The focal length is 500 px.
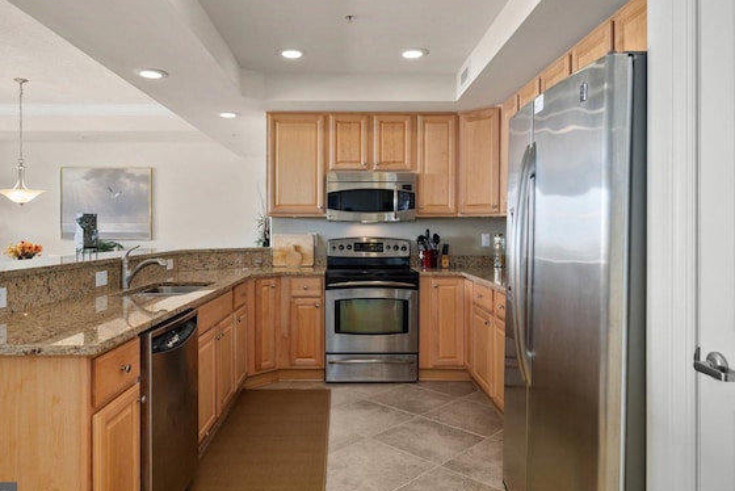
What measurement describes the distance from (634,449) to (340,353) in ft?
8.99

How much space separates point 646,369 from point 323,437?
2008 mm

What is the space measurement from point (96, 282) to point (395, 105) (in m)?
2.63

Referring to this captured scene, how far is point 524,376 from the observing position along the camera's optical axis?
208 centimetres

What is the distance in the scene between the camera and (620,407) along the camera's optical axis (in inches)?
61.3

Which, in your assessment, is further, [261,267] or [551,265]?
[261,267]

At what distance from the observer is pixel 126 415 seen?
5.72ft

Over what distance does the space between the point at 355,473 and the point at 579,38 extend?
2568mm

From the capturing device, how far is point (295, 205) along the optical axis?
14.3 ft

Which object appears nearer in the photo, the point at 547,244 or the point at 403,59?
the point at 547,244

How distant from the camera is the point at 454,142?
14.4ft

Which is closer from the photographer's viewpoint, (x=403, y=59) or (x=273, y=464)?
(x=273, y=464)

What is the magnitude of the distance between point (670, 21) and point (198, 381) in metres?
2.49

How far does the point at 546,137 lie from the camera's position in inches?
74.4

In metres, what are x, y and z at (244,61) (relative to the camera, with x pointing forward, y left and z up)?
(3.66, 0.91, 1.37)

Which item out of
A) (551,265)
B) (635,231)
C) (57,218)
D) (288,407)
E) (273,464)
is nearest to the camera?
(635,231)

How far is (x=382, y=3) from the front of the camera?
276 centimetres

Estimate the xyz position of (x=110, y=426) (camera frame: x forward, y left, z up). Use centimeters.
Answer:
(163, 84, -59)

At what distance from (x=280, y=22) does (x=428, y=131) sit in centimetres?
177

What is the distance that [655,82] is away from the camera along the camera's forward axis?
148cm

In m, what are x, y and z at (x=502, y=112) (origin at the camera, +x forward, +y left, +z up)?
(4.19, -1.11, 1.10)

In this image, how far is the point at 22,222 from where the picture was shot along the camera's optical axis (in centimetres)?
687

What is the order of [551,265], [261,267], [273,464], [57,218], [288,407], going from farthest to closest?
[57,218] → [261,267] → [288,407] → [273,464] → [551,265]
